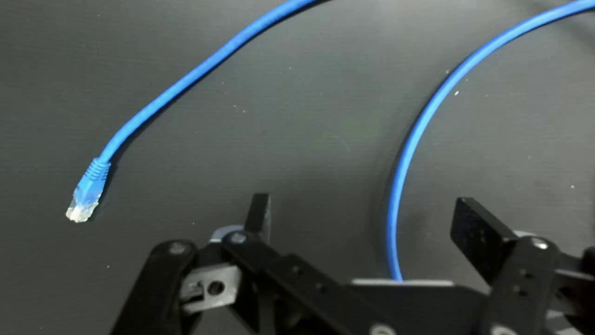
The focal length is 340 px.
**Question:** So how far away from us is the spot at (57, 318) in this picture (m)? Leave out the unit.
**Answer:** 0.234

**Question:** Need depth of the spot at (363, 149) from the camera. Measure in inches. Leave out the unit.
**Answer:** 7.9

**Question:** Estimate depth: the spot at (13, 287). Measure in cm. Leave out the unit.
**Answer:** 23.2

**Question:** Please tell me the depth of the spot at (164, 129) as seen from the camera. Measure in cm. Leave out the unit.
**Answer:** 20.6

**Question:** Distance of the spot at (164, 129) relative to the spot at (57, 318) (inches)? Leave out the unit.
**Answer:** 6.1

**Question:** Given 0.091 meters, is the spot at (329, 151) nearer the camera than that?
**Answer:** no

